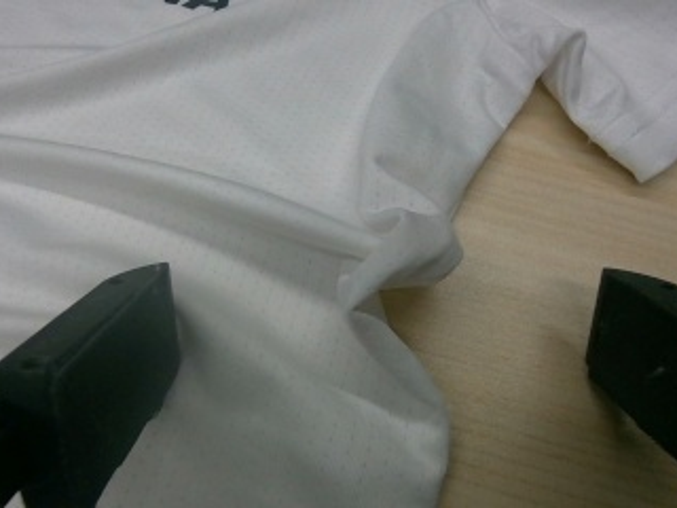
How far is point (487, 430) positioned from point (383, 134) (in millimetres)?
75

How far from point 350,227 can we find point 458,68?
63 mm

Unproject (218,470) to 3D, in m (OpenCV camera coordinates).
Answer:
(-0.021, 0.038, 0.081)

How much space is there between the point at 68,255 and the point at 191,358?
0.120ft

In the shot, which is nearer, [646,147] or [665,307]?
[665,307]

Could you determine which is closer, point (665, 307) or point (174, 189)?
point (665, 307)

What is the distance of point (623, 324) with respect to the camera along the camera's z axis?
0.08m

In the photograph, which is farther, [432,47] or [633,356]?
[432,47]

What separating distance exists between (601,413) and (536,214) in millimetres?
50

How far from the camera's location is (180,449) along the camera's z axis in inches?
3.26

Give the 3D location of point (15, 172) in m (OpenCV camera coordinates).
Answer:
(-0.087, -0.022, 0.124)

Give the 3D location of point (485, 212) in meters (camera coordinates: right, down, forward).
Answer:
(0.038, -0.011, 0.119)

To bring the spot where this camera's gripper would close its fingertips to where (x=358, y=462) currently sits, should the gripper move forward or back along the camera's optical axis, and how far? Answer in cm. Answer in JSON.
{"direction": "back", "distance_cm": 3.3}

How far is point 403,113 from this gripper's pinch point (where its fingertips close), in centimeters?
4.7

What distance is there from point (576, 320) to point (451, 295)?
2.9cm

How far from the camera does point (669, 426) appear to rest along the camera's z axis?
0.07 metres

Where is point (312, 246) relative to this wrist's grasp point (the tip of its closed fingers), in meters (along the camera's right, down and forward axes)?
(-0.016, -0.008, 0.001)

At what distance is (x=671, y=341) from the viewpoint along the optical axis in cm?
7.0

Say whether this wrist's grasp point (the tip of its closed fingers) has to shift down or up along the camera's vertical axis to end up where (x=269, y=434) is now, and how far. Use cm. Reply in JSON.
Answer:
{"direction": "down", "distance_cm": 2.6}

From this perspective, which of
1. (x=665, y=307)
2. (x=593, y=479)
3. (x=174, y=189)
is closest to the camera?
(x=665, y=307)

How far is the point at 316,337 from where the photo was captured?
9.0cm

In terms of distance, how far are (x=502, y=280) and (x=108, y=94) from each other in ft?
0.41

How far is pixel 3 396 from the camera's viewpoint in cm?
5.6

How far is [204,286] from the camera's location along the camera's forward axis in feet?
0.31

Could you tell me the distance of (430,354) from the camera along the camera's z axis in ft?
0.34

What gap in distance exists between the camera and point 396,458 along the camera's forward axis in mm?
92

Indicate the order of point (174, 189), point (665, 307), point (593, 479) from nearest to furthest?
point (665, 307)
point (593, 479)
point (174, 189)
